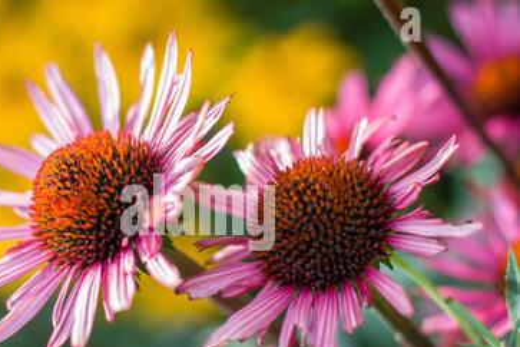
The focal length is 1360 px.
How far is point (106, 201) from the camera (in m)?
0.352
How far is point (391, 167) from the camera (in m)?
0.329
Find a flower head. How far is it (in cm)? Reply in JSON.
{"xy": [90, 198], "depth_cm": 35.2}
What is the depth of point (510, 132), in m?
0.505
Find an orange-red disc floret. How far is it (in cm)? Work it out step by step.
Position in the image: (327, 224)
Edges: (288, 284), (363, 165)
Span in pixels = √((363 - 288)² + (284 - 165)²) = 141 px
Physical span ≈ 3.4 cm
Depth = focal length · physical span / span in pixels = 1360 · 3.4 / 141 = 32.8 cm
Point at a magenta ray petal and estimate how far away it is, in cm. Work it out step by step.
Position in the image: (164, 88)
Edges: (149, 139), (174, 33)
Span in pixels = √((174 - 149)² + (139 - 33)²) = 109 px
Physical span ≈ 2.7 cm
Depth = focal length · physical span / span in pixels = 1360 · 2.7 / 109 = 33.7 cm
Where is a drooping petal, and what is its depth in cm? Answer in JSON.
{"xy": [251, 317], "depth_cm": 31.2}
